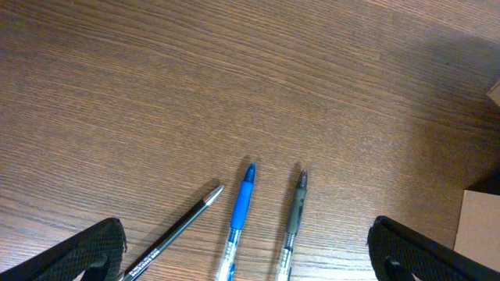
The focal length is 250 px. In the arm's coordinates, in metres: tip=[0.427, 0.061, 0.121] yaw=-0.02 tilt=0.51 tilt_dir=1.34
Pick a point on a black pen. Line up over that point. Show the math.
Black pen: pixel (143, 261)
Where the gripper would land: (231, 184)
Offset right in the image ≈ -0.072 m
Offset up in the image ≈ -0.061 m
Image right, in the arm's axes = (cos(yaw), sin(yaw)) = (cos(-0.02), sin(-0.02)) = (1.000, -0.020)
Image up, in the arm's axes = (-sin(yaw), cos(yaw)) = (0.020, 1.000)
Move = offset right × image right + offset up × image up = -0.072 × (1.000, -0.020) + (-0.061) × (0.020, 1.000) = (-0.073, -0.060) m
New position = tip + move = (0.427, 0.061) + (-0.073, -0.060) = (0.354, 0.001) m
Distance to move = √((-0.073)² + (-0.060)²) = 0.094 m
Already lined up (within 0.02 m)? 0.094 ≥ 0.02, so no
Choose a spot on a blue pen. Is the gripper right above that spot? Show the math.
Blue pen: pixel (226, 266)
Where the gripper would land: (231, 184)
Offset right in the image ≈ -0.003 m
Offset up in the image ≈ -0.069 m
Image right, in the arm's axes = (cos(yaw), sin(yaw)) = (cos(-0.02), sin(-0.02)) = (1.000, -0.020)
Image up, in the arm's axes = (-sin(yaw), cos(yaw)) = (0.020, 1.000)
Move = offset right × image right + offset up × image up = -0.003 × (1.000, -0.020) + (-0.069) × (0.020, 1.000) = (-0.004, -0.069) m
New position = tip + move = (0.427, 0.061) + (-0.004, -0.069) = (0.423, -0.008) m
Distance to move = √((-0.004)² + (-0.069)²) = 0.069 m
Lined up (within 0.02 m)? 0.069 ≥ 0.02, so no
